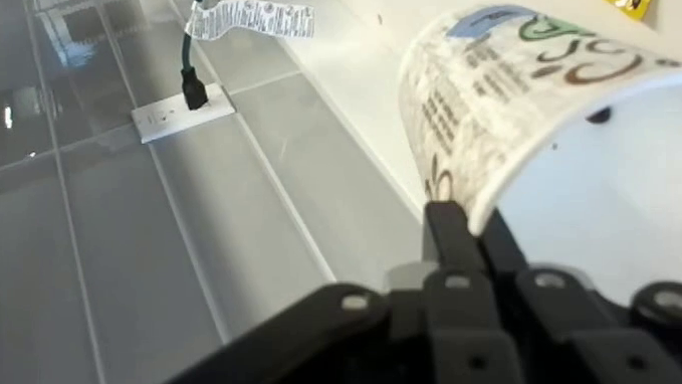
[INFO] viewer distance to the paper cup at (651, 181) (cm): 20.6
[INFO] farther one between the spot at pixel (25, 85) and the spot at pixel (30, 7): spot at pixel (30, 7)
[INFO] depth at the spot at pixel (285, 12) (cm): 97.2
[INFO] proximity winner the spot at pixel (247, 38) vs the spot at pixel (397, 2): spot at pixel (397, 2)
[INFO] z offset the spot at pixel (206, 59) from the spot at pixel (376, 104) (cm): 18.4
